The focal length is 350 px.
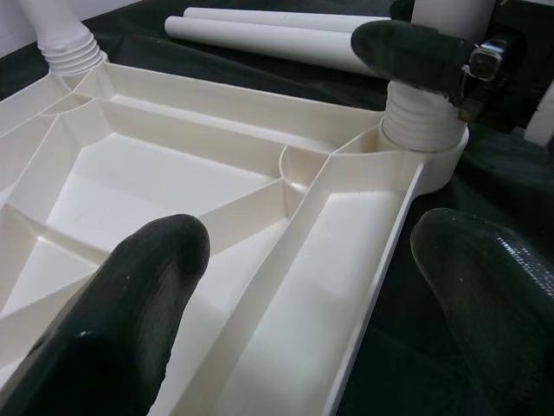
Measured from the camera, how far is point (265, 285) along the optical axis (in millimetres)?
192

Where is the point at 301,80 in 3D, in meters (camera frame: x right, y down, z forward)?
(0.023, -0.126, 0.353)

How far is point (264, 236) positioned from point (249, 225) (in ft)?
0.039

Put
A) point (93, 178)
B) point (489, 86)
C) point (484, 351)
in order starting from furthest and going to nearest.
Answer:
point (93, 178) > point (489, 86) > point (484, 351)

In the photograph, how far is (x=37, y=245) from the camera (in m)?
0.245

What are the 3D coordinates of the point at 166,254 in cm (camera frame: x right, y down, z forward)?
(-2.4, 1.0, 7.5)

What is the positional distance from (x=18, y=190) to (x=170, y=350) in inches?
9.77

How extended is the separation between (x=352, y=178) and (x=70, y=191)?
22.0 centimetres

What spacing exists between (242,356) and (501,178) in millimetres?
213

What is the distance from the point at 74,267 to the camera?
230 mm

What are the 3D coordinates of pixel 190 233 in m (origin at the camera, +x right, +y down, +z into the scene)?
(-0.022, 0.007, 0.088)

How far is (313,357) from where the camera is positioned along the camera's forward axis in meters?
0.172

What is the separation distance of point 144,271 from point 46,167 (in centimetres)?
27.0

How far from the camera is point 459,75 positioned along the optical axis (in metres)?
0.146

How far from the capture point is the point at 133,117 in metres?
0.302

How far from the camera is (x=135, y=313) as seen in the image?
61mm

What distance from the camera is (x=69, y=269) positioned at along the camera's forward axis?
229 mm

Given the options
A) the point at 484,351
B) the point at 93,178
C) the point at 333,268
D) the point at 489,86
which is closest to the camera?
the point at 484,351

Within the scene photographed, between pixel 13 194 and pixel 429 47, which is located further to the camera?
pixel 13 194

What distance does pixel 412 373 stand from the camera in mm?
169

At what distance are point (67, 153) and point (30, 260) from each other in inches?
4.06

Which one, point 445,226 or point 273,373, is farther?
point 273,373

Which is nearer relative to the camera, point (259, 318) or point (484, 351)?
point (484, 351)
